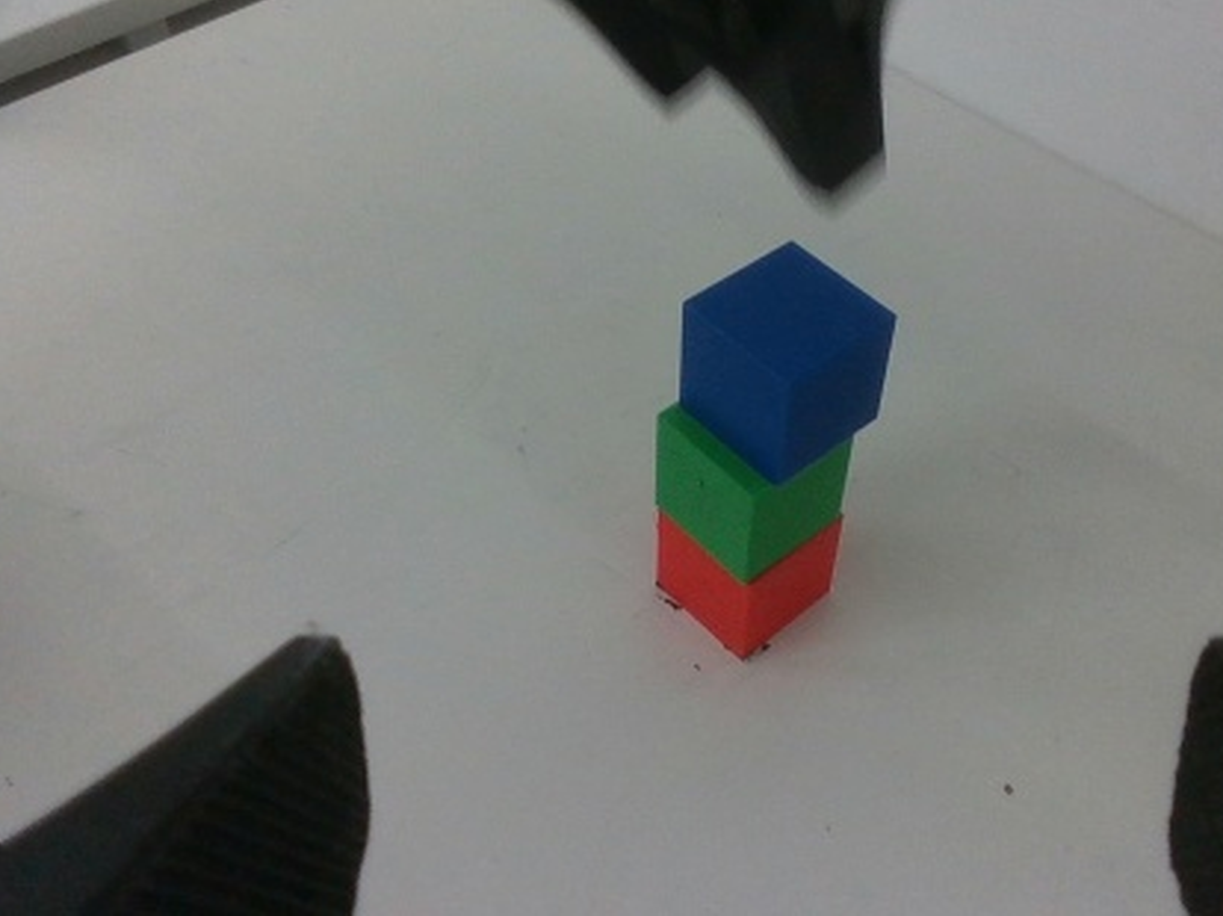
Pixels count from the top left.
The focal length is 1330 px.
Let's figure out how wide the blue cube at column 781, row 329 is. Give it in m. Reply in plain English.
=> The width of the blue cube at column 781, row 329 is 0.069 m.
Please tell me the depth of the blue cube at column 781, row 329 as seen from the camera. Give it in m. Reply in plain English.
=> The distance between the lens and the blue cube at column 781, row 329 is 0.419 m.
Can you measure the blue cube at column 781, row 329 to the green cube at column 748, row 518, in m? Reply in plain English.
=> Straight-line distance, the blue cube at column 781, row 329 to the green cube at column 748, row 518: 0.070 m.
